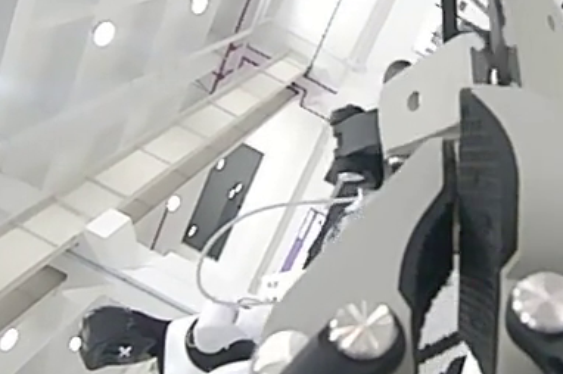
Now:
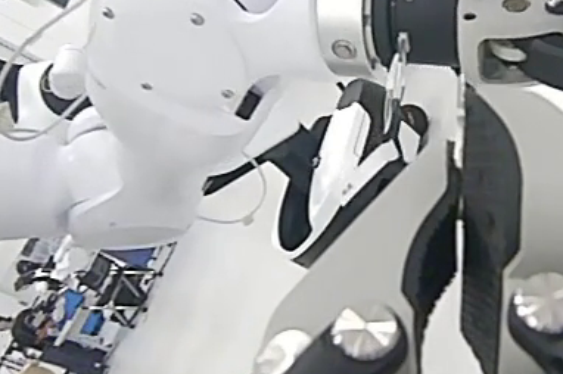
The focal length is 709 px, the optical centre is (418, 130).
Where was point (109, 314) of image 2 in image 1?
out of view
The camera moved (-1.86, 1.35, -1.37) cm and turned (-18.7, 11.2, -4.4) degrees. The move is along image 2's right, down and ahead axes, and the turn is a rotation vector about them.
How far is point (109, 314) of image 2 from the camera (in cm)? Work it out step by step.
In image 1: out of view, so can't triangulate
Depth by eye ≈ 448.2 cm
